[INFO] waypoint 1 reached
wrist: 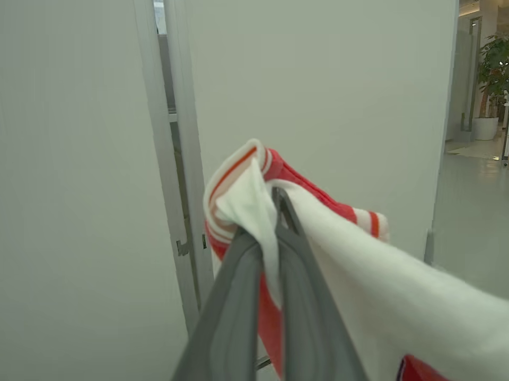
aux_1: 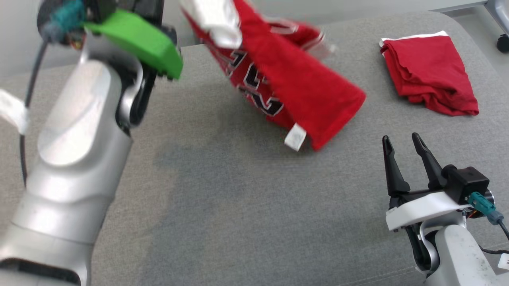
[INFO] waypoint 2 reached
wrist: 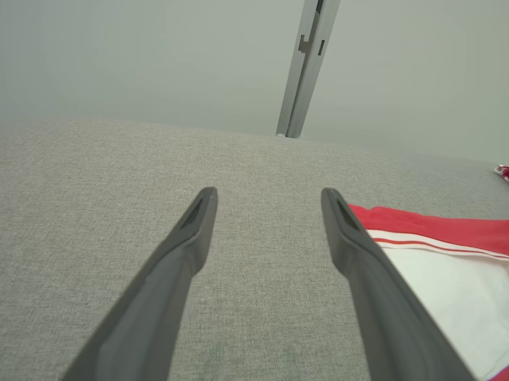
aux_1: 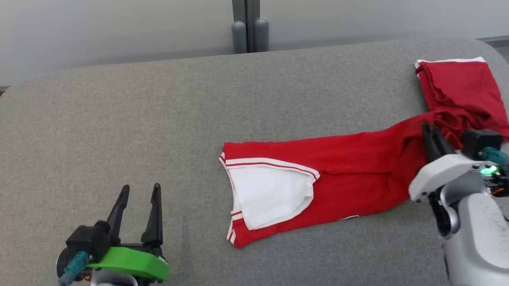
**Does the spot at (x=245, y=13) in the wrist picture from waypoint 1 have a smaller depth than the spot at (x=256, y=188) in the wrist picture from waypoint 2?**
No.

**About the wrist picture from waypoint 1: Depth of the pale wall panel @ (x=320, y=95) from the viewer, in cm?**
63.9

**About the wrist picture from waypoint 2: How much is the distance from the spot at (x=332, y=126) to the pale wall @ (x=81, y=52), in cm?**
66.4

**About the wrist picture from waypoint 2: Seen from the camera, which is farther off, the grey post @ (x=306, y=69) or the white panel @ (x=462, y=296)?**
grey post

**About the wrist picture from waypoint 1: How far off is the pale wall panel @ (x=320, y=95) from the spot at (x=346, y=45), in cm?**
15.3

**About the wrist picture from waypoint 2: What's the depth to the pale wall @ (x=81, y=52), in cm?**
56.8

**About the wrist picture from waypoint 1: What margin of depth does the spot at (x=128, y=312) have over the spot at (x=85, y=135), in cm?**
10.1

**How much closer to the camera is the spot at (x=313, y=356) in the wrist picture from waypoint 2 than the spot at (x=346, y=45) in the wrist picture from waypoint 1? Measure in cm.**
46.8

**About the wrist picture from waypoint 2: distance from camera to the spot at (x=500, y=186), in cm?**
42.3

